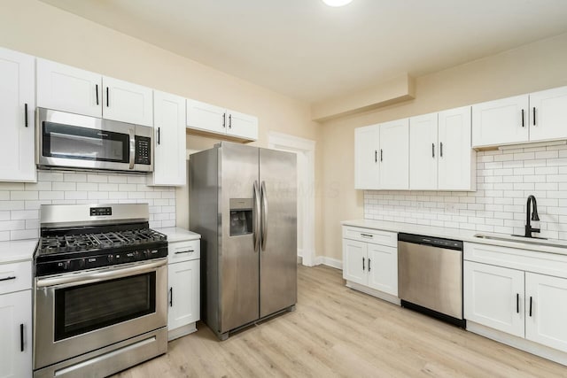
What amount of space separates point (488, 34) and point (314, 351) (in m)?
3.45

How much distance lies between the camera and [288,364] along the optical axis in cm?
206

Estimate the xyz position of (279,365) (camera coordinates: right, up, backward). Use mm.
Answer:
(-32, -1429, -2049)

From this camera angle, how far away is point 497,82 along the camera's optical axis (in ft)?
9.44

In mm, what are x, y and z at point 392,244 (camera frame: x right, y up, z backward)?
(1341, -684, -3098)

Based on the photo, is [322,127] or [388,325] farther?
[322,127]

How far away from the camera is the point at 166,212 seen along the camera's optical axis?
2.82 m

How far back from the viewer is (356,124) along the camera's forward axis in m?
4.29

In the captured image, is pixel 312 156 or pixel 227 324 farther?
pixel 312 156

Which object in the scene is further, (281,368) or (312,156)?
(312,156)

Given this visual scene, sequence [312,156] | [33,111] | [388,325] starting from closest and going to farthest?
[33,111]
[388,325]
[312,156]

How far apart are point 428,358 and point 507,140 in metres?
2.20

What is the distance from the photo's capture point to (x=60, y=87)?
200 cm

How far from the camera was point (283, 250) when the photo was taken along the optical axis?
2.83 metres

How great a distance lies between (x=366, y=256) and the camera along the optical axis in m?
3.36

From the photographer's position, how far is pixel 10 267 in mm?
1592

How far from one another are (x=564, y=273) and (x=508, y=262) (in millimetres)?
344

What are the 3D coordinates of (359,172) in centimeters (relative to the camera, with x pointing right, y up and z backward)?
(114, 25, -380)

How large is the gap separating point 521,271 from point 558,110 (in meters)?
1.48

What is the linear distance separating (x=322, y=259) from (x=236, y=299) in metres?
2.65

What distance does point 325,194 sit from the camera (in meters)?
4.80

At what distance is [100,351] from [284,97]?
12.6ft

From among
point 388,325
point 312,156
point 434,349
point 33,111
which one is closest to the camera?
point 33,111
